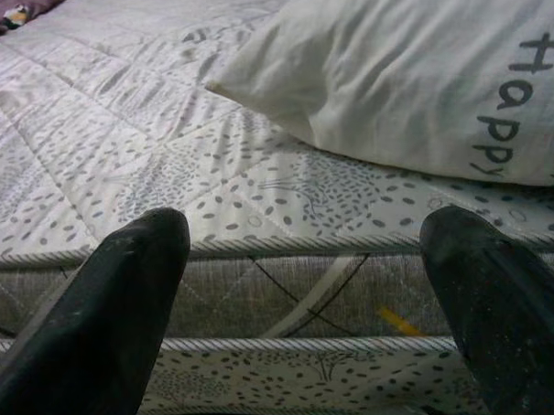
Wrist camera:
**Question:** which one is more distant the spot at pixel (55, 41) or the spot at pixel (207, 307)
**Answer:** The farther one is the spot at pixel (55, 41).

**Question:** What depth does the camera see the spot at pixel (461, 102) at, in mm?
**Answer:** Roughly 211 millimeters from the viewpoint.

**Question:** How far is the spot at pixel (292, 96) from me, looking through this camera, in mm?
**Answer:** I'd estimate 282 millimeters.

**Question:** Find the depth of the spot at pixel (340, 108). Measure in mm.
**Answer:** It's roughly 263 millimeters from the lens.

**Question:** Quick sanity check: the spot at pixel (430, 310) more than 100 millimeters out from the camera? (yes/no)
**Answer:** yes

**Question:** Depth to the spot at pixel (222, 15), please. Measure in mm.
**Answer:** 738 millimeters from the camera.

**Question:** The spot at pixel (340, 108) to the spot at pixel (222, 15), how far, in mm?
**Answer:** About 588 millimeters apart.

